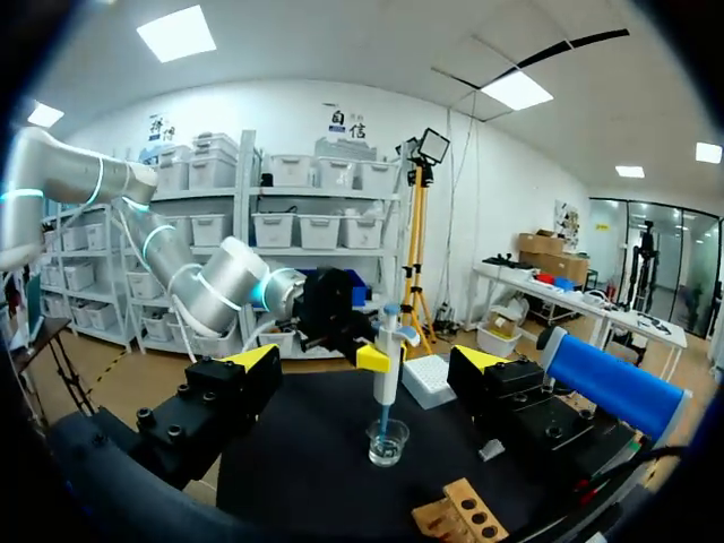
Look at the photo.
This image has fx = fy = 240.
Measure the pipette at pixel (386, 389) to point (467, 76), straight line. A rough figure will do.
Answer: 250 centimeters
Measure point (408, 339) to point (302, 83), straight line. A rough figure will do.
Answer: 256 centimeters
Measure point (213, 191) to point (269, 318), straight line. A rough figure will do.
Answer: 111 centimeters
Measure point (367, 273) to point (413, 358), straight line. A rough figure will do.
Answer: 93 centimeters
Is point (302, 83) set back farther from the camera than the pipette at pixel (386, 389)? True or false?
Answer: True
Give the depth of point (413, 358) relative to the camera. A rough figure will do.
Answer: 202 centimeters
